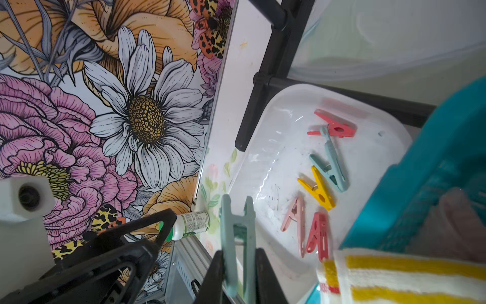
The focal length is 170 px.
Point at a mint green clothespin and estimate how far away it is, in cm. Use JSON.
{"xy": [238, 231], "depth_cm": 10.3}
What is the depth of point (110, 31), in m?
0.313
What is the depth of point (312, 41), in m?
0.253
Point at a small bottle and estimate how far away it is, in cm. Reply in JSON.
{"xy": [188, 223], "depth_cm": 37.8}
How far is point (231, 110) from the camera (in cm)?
37.6
